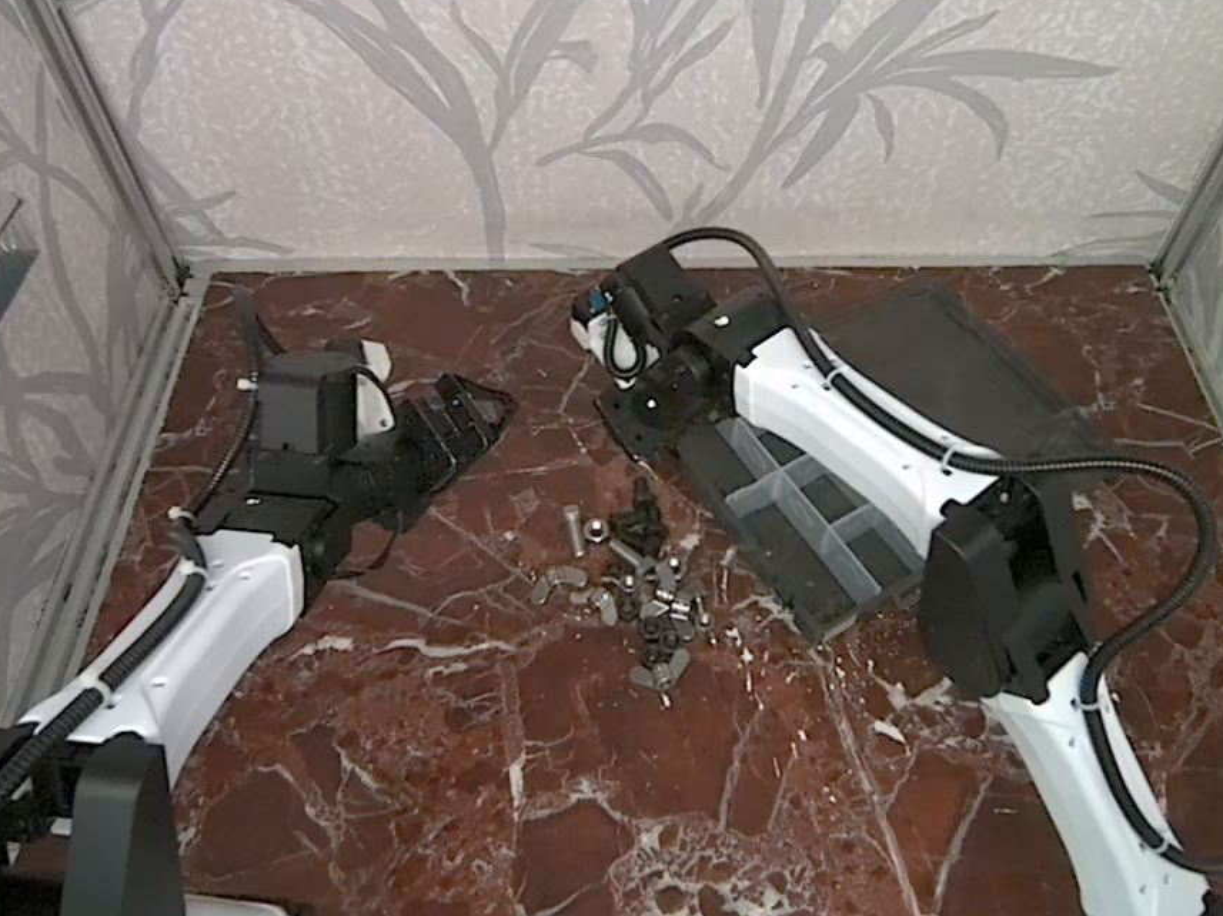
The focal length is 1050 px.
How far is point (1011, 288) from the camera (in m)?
1.227
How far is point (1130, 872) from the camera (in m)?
0.639
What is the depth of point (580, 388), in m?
1.130
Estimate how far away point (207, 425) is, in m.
1.097
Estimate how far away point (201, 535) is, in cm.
61.7
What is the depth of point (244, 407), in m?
1.121
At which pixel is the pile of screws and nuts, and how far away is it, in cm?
(628, 578), 96.9 cm
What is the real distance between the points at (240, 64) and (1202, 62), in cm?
98.6
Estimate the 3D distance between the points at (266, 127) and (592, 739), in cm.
72.1
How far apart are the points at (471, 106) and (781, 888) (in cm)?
79.8
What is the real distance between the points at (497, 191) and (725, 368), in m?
0.579
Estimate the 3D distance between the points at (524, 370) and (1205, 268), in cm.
79.6
